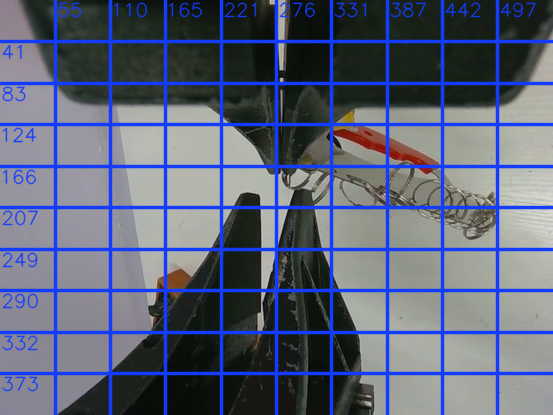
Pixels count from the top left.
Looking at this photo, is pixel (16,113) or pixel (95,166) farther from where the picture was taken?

Pixel (95,166).

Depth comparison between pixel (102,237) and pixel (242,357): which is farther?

Pixel (102,237).

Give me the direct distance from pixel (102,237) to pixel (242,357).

58.8 cm.

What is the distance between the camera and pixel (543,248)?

27.7 cm.

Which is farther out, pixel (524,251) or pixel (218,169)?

Pixel (218,169).

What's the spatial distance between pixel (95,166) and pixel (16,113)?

14.2 cm.

